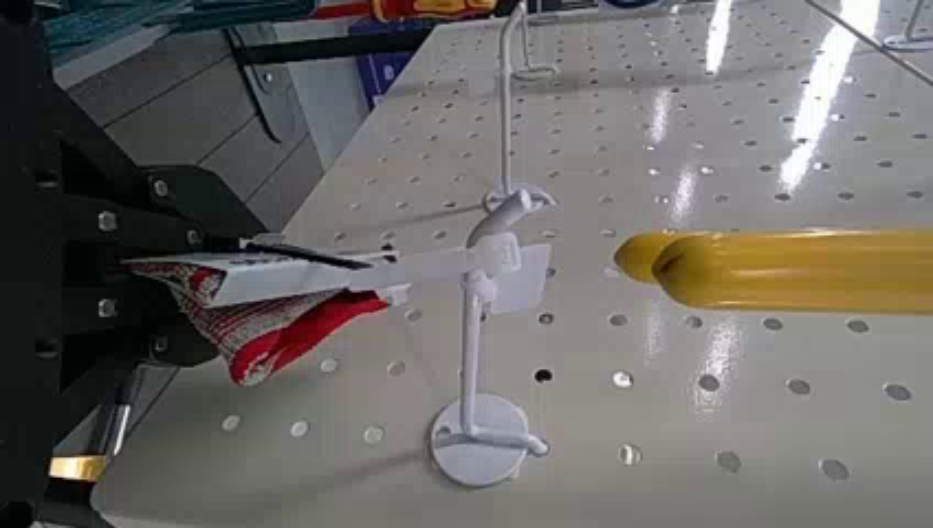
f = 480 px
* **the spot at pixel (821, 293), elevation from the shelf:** 9.7 cm.
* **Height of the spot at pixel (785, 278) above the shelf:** 10.0 cm.
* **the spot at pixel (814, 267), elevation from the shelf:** 10.1 cm.
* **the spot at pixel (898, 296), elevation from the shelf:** 9.7 cm.
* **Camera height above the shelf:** 15.0 cm.
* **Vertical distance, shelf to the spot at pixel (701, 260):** 10.2 cm.
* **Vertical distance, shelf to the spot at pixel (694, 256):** 10.2 cm.
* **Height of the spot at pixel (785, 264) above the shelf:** 10.1 cm.
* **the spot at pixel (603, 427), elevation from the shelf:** 0.0 cm.
